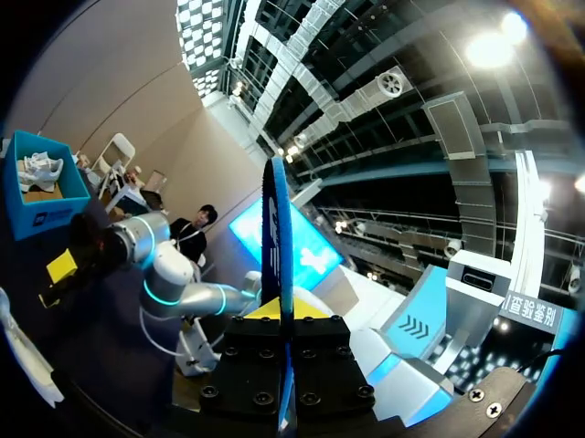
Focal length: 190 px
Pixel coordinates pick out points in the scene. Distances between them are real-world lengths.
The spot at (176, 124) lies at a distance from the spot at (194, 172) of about 0.8m.
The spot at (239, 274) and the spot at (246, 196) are 0.9m apart.
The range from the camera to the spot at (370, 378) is 0.3m.
